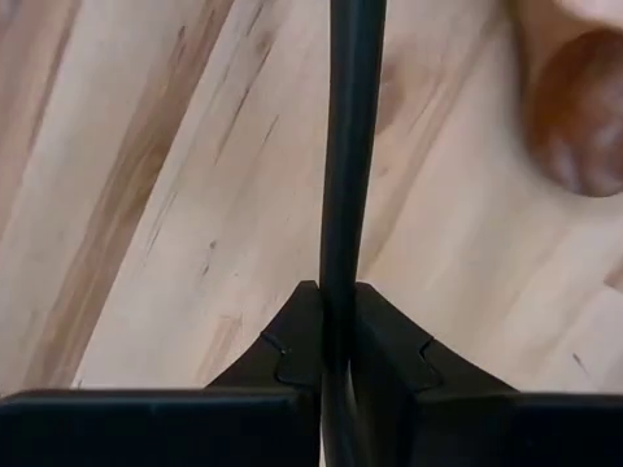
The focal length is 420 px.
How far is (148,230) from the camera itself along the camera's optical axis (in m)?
0.165

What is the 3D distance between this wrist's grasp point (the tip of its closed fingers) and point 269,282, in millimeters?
78

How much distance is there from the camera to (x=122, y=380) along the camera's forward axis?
7.26 inches

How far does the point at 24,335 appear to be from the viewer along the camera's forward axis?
0.168m

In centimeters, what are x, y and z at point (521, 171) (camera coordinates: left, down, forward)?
(-9.4, -2.8, 19.2)

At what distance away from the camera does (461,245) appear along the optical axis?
198mm

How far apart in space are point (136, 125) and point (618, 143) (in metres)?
0.186

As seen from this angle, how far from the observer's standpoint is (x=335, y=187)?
8.8cm

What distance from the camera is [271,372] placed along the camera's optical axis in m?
0.063

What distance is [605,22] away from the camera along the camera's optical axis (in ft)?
0.584

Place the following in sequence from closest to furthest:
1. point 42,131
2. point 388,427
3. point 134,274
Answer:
point 388,427 < point 42,131 < point 134,274

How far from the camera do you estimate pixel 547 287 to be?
216 mm

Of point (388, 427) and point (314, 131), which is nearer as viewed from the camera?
point (388, 427)

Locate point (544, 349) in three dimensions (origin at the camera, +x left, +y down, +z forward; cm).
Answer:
(-12.5, 6.3, 22.9)

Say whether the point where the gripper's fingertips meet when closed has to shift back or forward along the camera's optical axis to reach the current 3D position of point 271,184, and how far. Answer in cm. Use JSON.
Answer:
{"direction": "forward", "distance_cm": 6.0}

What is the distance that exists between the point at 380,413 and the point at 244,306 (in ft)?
0.400

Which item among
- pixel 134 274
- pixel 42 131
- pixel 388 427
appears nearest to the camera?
pixel 388 427

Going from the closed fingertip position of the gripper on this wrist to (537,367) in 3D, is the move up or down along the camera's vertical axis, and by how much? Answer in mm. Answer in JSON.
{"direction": "down", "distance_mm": 54}

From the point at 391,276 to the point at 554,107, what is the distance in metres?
0.095

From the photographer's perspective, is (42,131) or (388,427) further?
(42,131)

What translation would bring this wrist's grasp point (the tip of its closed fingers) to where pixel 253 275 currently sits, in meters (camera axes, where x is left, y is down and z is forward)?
(0.031, -0.002, 0.071)

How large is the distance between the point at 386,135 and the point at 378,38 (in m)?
0.096

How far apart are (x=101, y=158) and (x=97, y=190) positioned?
1.2 centimetres

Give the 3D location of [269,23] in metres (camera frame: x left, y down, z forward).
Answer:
(0.015, -0.076, 0.151)

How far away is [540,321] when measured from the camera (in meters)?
0.222

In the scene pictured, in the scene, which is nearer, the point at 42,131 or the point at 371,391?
the point at 371,391

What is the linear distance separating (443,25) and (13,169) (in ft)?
0.558
